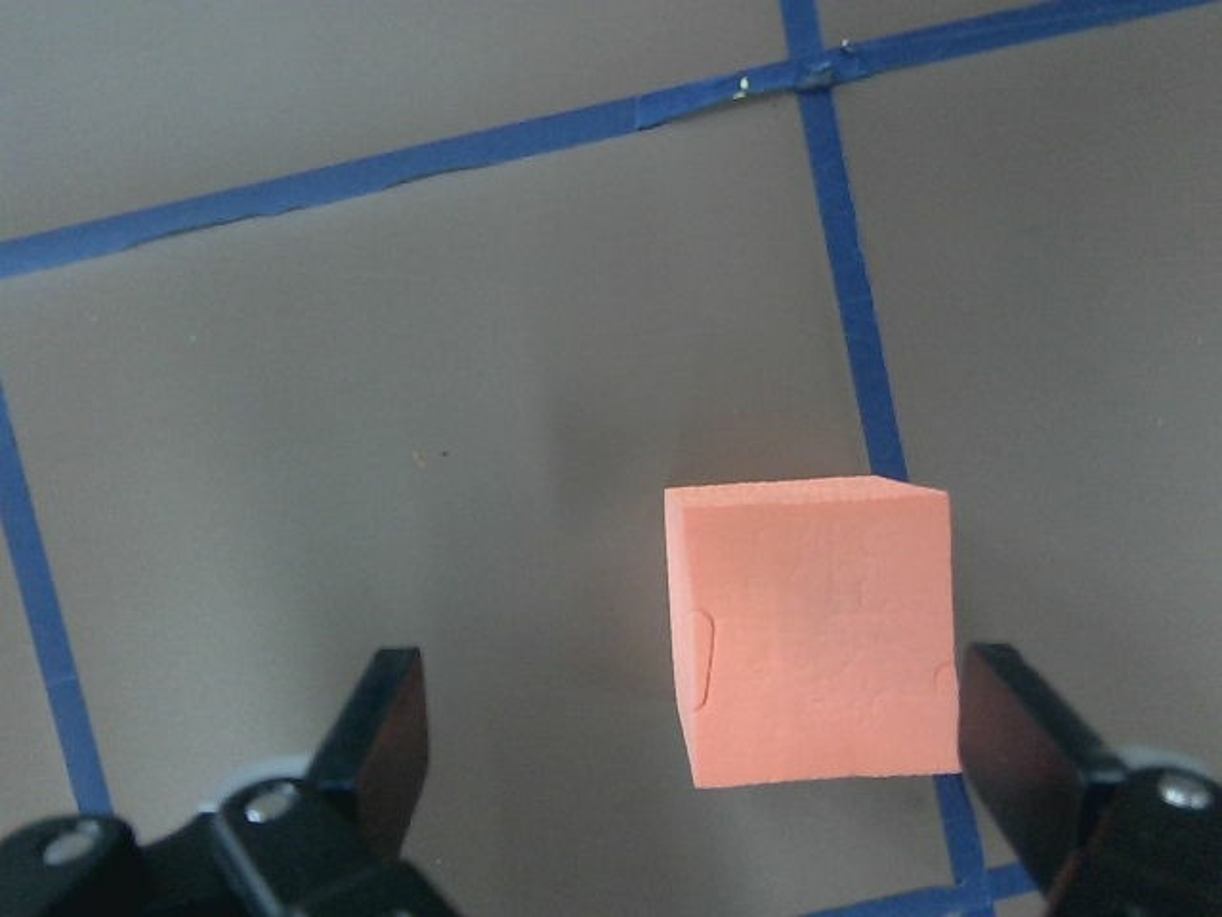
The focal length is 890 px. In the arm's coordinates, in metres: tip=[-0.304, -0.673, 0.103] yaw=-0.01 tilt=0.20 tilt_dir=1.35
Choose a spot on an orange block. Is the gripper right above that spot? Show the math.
Orange block: pixel (812, 621)
Spot straight below the gripper: (676, 631)
Error right in the picture ≈ 0.029 m
Error up in the picture ≈ 0.002 m
Picture right, in the arm's axes = (cos(yaw), sin(yaw)) = (cos(-0.01), sin(-0.01)) = (1.000, -0.010)
Picture up, in the arm's axes = (-sin(yaw), cos(yaw)) = (0.010, 1.000)
Move = error right × picture right + error up × picture up = 0.029 × (1.000, -0.010) + 0.002 × (0.010, 1.000) = (0.029, 0.002) m
Goal = tip + move = (-0.304, -0.673) + (0.029, 0.002) = (-0.275, -0.671) m
Distance to move = √(0.029² + 0.002²) = 0.029 m
Lined up (within 0.02 m)? 0.029 ≥ 0.02, so no
